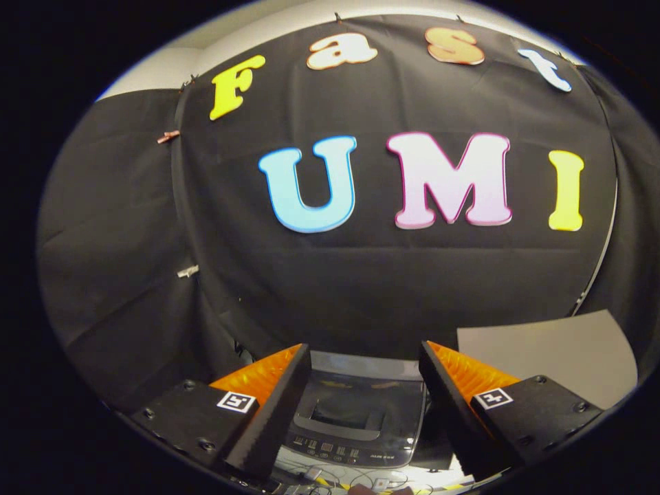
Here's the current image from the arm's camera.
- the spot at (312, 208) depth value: 28.2 cm.
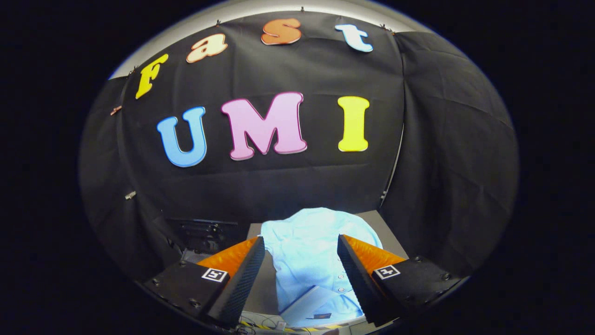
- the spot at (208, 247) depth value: 45.3 cm.
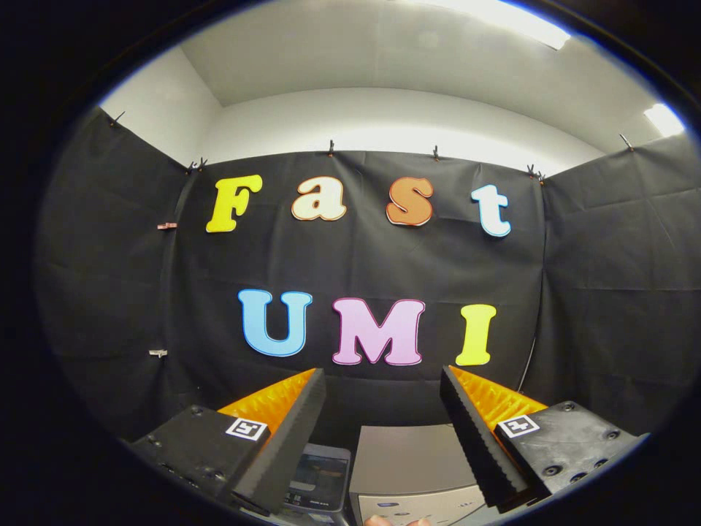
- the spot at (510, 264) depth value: 31.5 cm.
